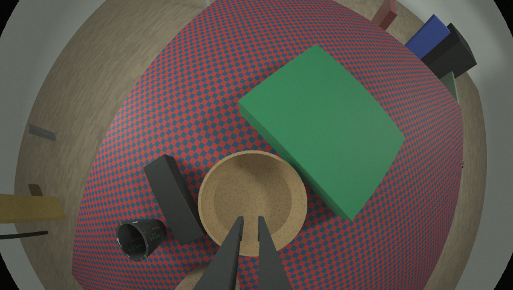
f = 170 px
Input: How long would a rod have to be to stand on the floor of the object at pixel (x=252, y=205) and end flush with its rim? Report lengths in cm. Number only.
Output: 3.0
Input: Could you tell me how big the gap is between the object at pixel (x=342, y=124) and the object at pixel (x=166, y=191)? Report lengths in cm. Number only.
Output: 12.3
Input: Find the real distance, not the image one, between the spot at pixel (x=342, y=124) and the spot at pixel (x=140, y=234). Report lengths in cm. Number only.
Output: 33.7
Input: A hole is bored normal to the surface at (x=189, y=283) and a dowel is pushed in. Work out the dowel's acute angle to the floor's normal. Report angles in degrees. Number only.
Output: 89
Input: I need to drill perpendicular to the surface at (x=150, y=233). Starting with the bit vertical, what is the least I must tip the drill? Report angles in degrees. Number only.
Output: 85
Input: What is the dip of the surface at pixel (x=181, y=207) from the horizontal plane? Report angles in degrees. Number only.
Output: 0
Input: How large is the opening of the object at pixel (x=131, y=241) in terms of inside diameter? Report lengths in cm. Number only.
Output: 4.9
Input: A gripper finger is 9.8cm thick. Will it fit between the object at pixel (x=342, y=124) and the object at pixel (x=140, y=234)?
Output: Yes.
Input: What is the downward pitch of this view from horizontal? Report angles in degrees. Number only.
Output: 79
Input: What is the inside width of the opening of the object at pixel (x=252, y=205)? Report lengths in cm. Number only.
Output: 12.9
